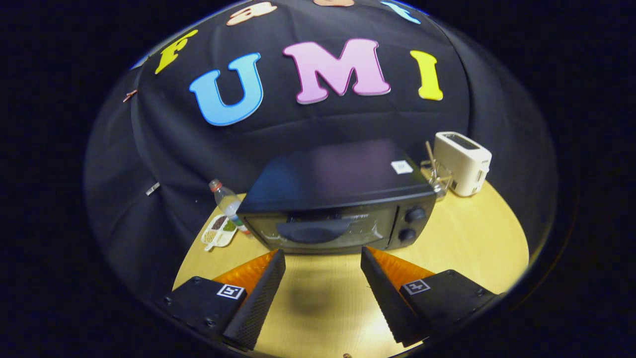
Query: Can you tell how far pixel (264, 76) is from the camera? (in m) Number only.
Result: 0.478
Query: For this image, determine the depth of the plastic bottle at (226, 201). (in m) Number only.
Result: 0.347
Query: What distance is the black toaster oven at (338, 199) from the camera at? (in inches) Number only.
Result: 8.9
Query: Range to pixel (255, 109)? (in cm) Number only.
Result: 56.2
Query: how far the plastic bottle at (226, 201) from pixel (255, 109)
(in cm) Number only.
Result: 45.8
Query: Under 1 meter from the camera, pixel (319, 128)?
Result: yep
